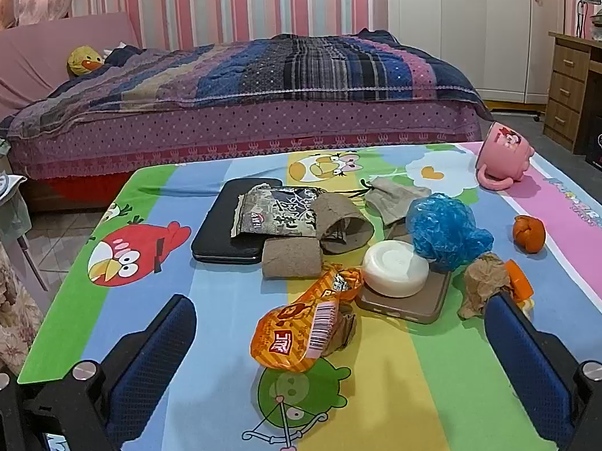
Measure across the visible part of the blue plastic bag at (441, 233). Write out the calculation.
Physical span ≈ 6.1 cm
Endpoints: (417, 253), (470, 210)
Span in the image = sqrt((470 - 417)^2 + (253 - 210)^2) = 68 px
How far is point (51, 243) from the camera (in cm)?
113.2
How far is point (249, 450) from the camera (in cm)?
17.9
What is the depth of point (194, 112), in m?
1.120
